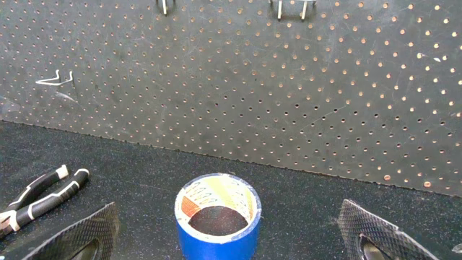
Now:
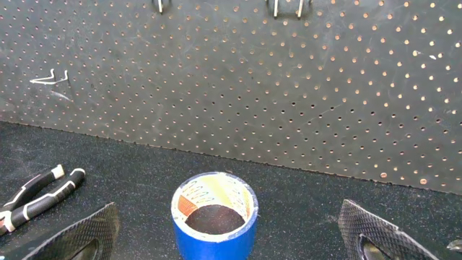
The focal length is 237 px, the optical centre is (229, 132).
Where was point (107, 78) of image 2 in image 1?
[112, 79]
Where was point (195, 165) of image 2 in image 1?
[198, 166]
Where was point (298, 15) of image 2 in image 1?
[302, 17]
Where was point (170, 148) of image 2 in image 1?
[173, 149]
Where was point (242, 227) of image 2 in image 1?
[245, 228]
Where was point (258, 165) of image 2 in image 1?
[261, 166]
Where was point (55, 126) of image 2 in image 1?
[59, 127]
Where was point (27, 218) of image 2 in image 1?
[32, 218]
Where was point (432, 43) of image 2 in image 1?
[436, 46]
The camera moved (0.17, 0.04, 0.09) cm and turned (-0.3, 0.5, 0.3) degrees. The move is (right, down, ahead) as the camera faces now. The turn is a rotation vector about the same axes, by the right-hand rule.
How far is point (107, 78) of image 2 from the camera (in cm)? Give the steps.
Match in image 1: (112, 79)
Lens distortion: small
Without the rotation = (112, 79) rotated by (0.3, -0.5, -0.3) degrees = (109, 78)
Disparity in x = 109 - 107 = 2 px, too small to triangulate
Estimated depth ≈ 38.3 cm
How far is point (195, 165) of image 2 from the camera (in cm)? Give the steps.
Match in image 1: (198, 166)
Lens distortion: small
Without the rotation = (198, 166) rotated by (0.3, -0.5, -0.3) degrees = (196, 165)
Disparity in x = 196 - 195 = 1 px, too small to triangulate
Estimated depth ≈ 37.3 cm
